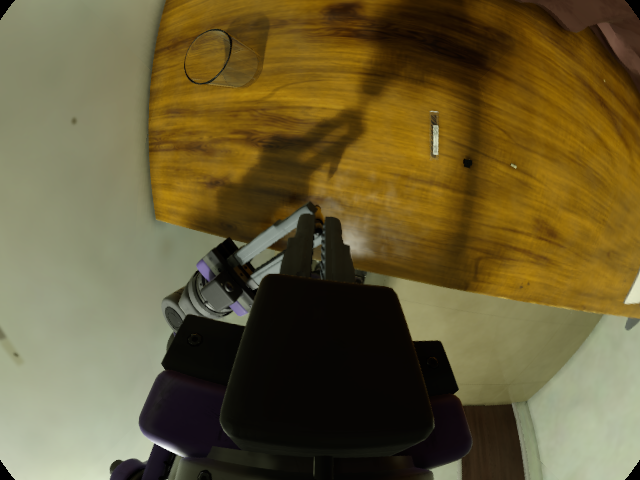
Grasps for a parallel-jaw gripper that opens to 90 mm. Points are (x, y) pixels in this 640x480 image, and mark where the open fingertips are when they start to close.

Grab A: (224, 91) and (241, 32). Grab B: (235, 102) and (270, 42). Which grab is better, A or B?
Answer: A

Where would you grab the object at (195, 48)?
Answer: [[206, 89], [234, 32]]

